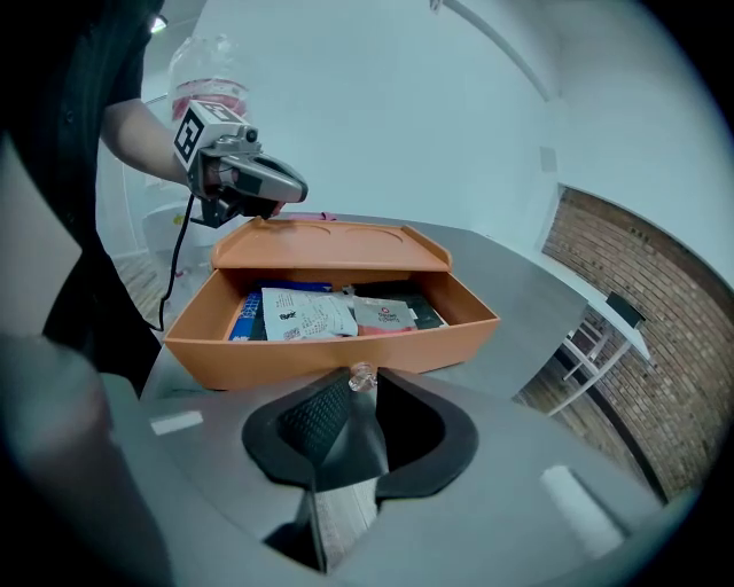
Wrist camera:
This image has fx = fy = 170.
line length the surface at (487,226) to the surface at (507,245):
204 mm
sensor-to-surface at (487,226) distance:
1008 mm
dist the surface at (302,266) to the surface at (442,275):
150 mm
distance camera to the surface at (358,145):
592 mm
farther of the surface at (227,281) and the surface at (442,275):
the surface at (442,275)
